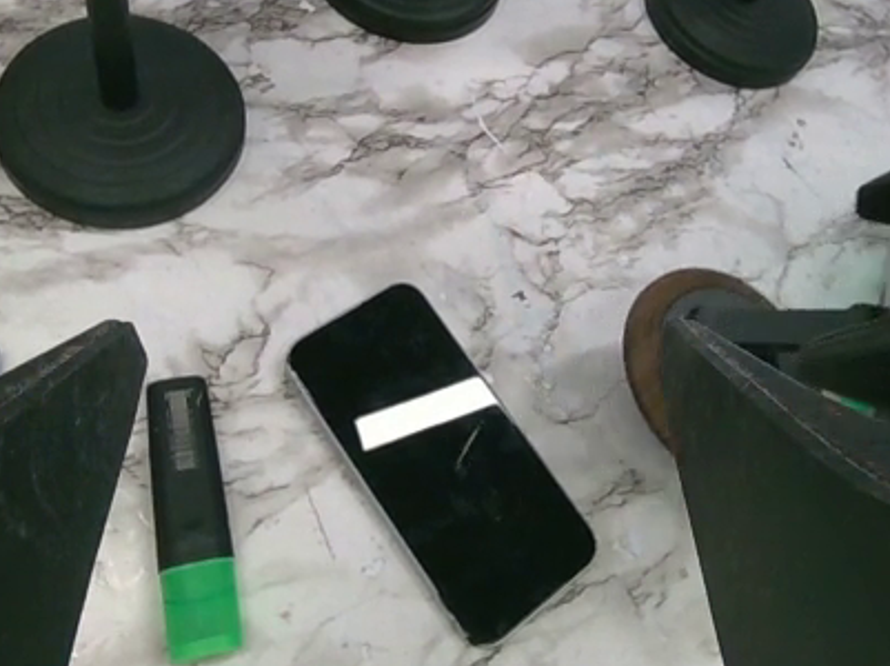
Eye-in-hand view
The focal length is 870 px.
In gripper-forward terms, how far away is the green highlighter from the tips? approximately 5.6cm
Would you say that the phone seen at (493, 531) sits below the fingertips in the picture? yes
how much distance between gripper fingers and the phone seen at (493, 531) approximately 23.3cm
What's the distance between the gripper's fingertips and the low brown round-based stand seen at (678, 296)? approximately 23.1cm
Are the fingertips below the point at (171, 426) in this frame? no
